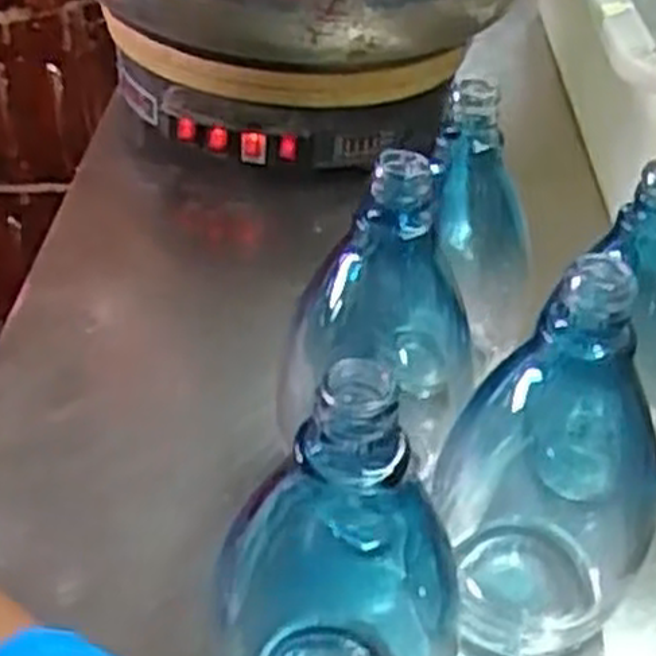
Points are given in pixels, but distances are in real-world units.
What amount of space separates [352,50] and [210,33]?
0.08 meters

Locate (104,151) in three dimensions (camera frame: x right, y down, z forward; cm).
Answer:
(-14.3, -11.3, 66.8)

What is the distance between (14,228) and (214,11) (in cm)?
87.2

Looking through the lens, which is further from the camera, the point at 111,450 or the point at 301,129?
the point at 301,129

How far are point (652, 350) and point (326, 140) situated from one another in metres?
0.26

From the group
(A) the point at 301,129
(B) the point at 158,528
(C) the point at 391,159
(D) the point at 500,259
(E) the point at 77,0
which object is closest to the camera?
(C) the point at 391,159

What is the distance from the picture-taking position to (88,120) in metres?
1.22

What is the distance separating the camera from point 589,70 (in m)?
0.86

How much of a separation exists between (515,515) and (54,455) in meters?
0.19

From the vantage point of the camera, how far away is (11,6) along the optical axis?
1.16m

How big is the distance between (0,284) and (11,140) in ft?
0.70

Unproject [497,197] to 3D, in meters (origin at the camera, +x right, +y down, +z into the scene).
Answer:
(0.075, -0.057, 0.452)

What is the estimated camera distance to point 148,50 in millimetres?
591

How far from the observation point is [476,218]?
468mm

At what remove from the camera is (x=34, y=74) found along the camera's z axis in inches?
46.68

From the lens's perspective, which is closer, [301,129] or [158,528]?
[158,528]

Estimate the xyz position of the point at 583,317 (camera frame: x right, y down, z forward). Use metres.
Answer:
(0.077, -0.003, 0.312)

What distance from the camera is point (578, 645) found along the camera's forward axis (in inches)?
14.63

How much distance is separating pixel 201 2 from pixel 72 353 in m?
0.19

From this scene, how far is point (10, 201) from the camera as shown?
1.30m

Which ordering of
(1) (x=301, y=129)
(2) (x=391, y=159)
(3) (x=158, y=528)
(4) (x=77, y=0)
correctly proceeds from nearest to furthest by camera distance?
(2) (x=391, y=159), (3) (x=158, y=528), (1) (x=301, y=129), (4) (x=77, y=0)

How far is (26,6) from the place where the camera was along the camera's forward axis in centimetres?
115.4

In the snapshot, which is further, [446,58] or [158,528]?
[446,58]
